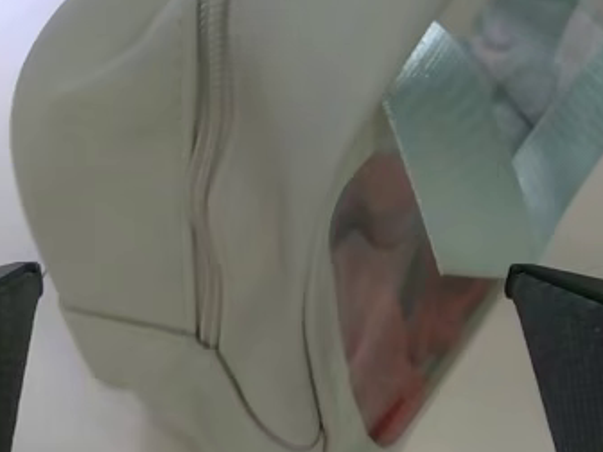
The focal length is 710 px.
- Please report the distance between the lens and the surface at (x=209, y=97). A rough figure will do.
- 0.12 m
- What's the depth to the surface at (x=246, y=248)? A rough figure will do.
- 0.14 m
- From where the camera stands, is the surface at (x=239, y=88) or the surface at (x=94, y=266) closer?
- The surface at (x=239, y=88)
- What's the distance from my viewpoint to the surface at (x=223, y=266)? A rough figure will do.
- 0.15 m
- Quick one: depth of the surface at (x=338, y=442)? A rough figure will do.
- 0.18 m
- Measure the surface at (x=338, y=442) to the surface at (x=223, y=266), straight line. A rough figure will do.
- 0.06 m
